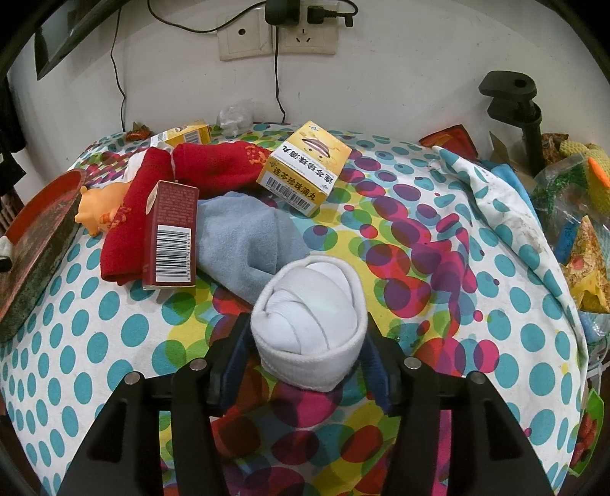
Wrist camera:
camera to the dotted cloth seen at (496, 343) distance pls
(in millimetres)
Close to 108 mm.
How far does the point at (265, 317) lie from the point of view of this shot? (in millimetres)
Approximately 87 mm.
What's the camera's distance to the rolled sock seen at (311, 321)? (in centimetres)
Looks like 8.3 cm.
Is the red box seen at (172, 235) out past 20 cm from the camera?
no
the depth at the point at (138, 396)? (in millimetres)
Close to 52 mm.
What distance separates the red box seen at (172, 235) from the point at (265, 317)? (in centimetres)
That's roughly 7.4 cm.
